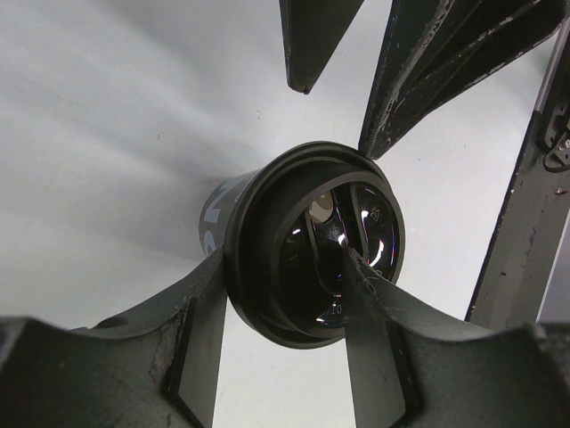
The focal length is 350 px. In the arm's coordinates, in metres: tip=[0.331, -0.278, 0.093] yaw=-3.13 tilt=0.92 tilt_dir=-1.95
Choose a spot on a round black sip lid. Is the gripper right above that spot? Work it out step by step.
Round black sip lid: at (321, 200)
Where the gripper would land: (283, 258)
Gap right in the picture ≈ 0.010 m
Gap up in the picture ≈ 0.025 m
Picture right, in the arm's axes = (cos(yaw), sin(yaw)) = (cos(-3.13), sin(-3.13)) = (-1.000, -0.012)
Picture up, in the arm's axes = (-sin(yaw), cos(yaw)) = (0.012, -1.000)
Move = gap right · picture right + gap up · picture up = 0.010 · (-1.000, -0.012) + 0.025 · (0.012, -1.000) = (-0.010, -0.025) m
New position = tip + move = (0.331, -0.278) + (-0.010, -0.025) = (0.321, -0.303) m
Length of the move = √((-0.010)² + (-0.025)²) = 0.027 m
Lined up (within 0.02 m)? 0.027 ≥ 0.02, so no
